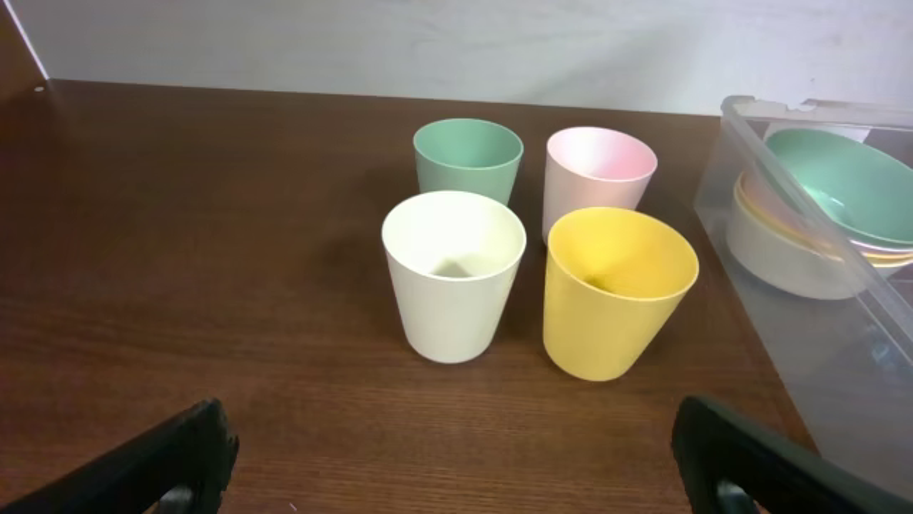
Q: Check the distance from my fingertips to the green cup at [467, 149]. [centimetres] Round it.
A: 30 cm
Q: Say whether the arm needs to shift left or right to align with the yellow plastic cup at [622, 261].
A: right
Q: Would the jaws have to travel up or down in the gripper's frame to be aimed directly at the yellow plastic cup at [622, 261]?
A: down
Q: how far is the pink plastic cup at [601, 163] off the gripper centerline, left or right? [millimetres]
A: 111 mm to the right
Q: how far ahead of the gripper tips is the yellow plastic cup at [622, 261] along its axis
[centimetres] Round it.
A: 19 cm
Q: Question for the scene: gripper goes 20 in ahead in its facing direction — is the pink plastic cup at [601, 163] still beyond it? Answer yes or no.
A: no
